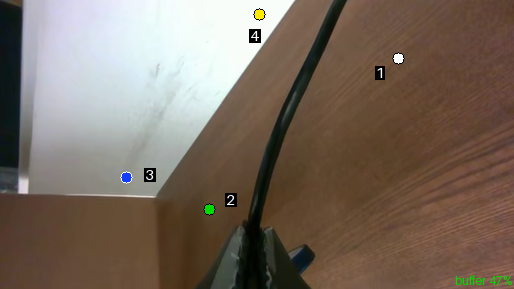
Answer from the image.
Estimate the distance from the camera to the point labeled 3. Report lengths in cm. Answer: 82.0 centimeters
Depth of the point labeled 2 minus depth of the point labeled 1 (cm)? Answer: 30.6 centimeters
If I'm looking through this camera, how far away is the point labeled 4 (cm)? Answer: 49.3 centimeters
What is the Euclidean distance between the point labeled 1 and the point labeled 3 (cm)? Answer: 79.7 centimeters
